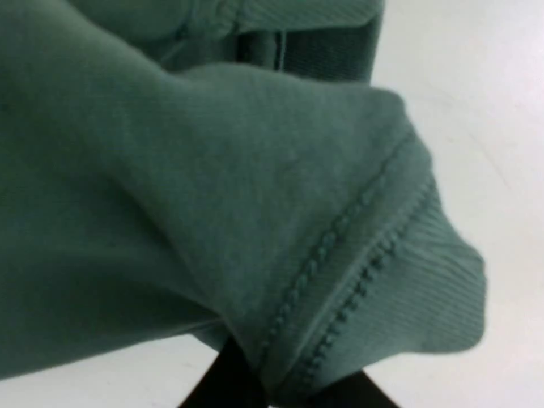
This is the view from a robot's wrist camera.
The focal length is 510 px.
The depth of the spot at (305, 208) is 0.085 metres.
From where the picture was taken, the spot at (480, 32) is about 0.125 metres away.
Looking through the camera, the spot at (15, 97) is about 0.109 metres away.
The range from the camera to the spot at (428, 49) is 0.126 metres.
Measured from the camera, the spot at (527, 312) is 0.155 metres away.
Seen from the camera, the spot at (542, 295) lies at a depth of 0.153 metres.
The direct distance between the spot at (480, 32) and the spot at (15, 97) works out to 0.107 metres.
